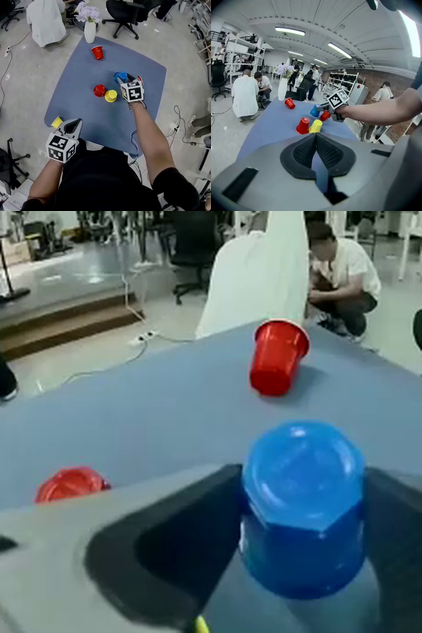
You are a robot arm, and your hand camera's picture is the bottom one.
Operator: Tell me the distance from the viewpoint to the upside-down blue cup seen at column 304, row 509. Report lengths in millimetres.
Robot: about 93 millimetres
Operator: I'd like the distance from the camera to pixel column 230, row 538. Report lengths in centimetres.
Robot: about 10.6 centimetres
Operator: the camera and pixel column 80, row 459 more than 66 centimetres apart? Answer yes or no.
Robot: no
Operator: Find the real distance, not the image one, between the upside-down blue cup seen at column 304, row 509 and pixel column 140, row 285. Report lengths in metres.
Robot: about 3.164 metres
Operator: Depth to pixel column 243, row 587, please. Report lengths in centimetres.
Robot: about 19.5 centimetres
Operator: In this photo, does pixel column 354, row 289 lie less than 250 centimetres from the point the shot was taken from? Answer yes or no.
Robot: yes
